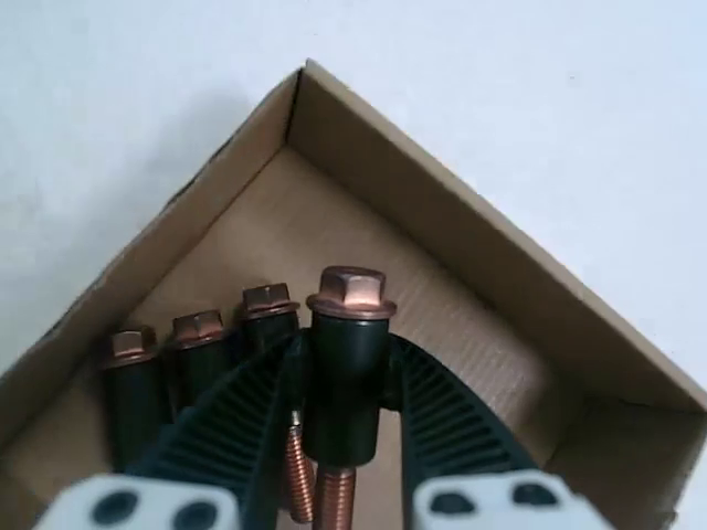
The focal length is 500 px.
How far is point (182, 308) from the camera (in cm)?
16.3
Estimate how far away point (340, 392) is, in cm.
12.4
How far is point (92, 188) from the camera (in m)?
0.16
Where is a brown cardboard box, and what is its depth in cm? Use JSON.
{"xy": [317, 184], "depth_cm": 17.6}
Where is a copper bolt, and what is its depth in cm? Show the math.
Location: (351, 292)
Opposite edges: (350, 318), (354, 267)
Apparent span = √((354 - 350)² + (318 - 267)²) = 51 px
Physical span ≈ 1.3 cm
Depth = focal length × physical span / apparent span = 500 × 1.3 / 51 = 12.7 cm
